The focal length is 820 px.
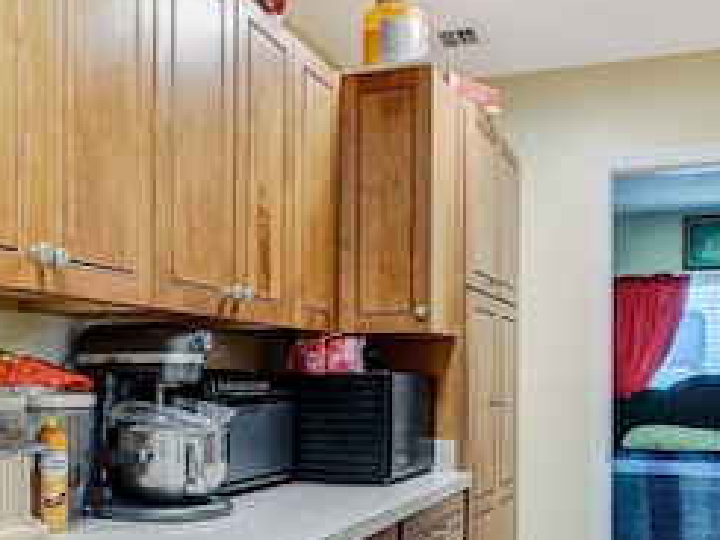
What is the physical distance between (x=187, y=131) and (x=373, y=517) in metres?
0.92

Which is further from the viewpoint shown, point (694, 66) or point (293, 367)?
point (694, 66)

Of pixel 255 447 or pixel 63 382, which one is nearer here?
pixel 63 382

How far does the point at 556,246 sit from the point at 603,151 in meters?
0.40

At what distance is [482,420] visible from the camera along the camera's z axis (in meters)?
2.82

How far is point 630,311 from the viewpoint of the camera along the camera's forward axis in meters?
5.48

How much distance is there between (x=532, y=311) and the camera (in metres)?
3.34

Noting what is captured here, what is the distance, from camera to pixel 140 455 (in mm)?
1718

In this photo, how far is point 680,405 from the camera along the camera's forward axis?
4.78m

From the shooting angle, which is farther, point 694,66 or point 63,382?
point 694,66

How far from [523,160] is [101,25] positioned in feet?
7.01

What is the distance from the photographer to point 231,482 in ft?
6.76

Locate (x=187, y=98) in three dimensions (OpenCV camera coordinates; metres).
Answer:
(-0.36, -0.35, 1.83)

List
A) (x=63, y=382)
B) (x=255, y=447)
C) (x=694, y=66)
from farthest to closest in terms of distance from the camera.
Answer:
(x=694, y=66), (x=255, y=447), (x=63, y=382)

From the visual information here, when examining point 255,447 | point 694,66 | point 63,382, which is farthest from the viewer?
point 694,66

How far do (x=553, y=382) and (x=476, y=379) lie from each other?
2.03 feet

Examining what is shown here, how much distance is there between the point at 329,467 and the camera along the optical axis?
2338 mm

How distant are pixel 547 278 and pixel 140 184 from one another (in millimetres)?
2049

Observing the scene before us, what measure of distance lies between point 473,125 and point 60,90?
1.62 metres

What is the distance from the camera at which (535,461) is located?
3.26 metres

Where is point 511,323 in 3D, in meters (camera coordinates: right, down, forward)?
(0.61, 0.22, 3.24)

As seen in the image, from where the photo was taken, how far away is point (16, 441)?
153 centimetres

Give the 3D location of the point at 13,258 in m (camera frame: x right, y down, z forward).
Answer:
(-0.55, -0.01, 1.36)
